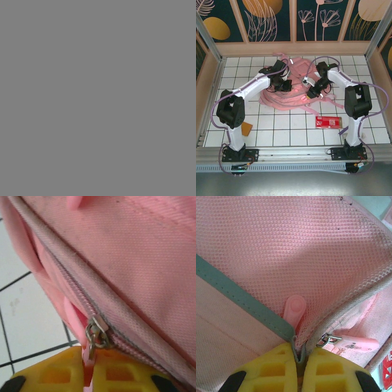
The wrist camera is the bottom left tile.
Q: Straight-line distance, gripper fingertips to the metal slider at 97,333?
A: 24 mm, roughly.
